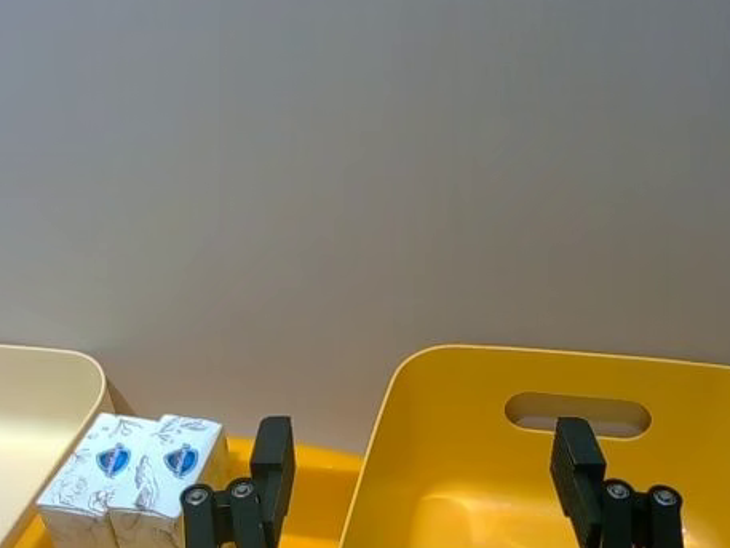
Please estimate how far point <309, 237> lies from point <513, 19>. (Unit: centimeters) Digits only. Answer: 14.5
From where the camera sits, does point <296, 539> lie nearer than point <513, 19>? Return a boolean. Answer: false
Now determine: point <523, 398> or point <625, 163>, which is farther from the camera? Answer: point <523, 398>
Work out how far point <623, 345> is from the camera's viewpoint. (Unit: centimeters) Digits only. Answer: 32.5
Depth of point <309, 237> from the viewer (centimeters)? Digits only. Answer: 33.3
need distance point <296, 539> to point <523, 398>
(Unit: centimeters) Digits only. Answer: 16.3
At what distance from the camera does point <96, 64> appear (centimeters)? Digits only. Answer: 30.6
